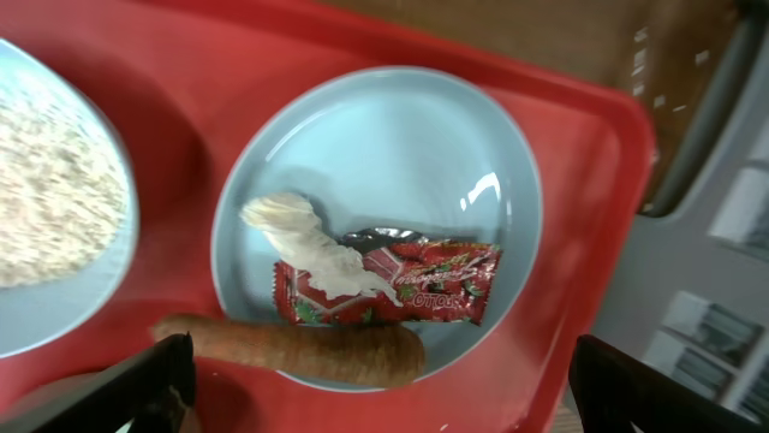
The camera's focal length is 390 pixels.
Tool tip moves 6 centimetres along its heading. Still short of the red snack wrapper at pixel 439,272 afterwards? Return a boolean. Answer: True
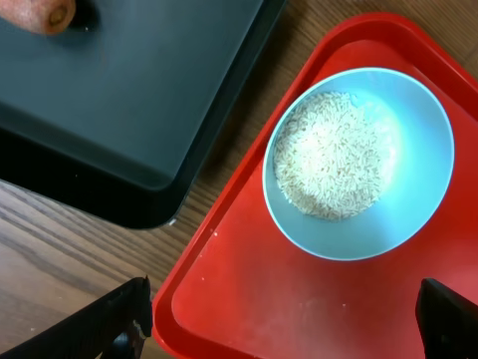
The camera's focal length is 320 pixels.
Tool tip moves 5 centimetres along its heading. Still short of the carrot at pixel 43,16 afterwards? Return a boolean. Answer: True
